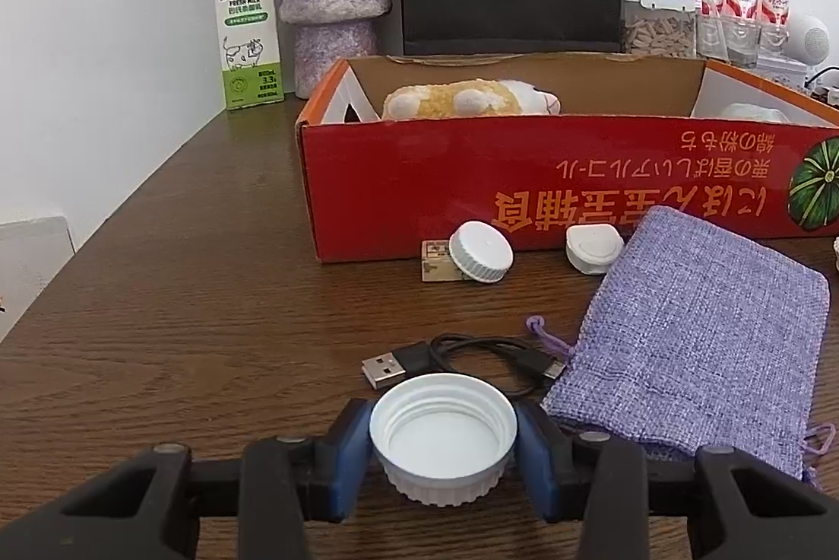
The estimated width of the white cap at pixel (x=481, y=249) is 3 cm.
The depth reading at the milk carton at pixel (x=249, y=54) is 61 cm.
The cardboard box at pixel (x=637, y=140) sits 26 cm from the camera.
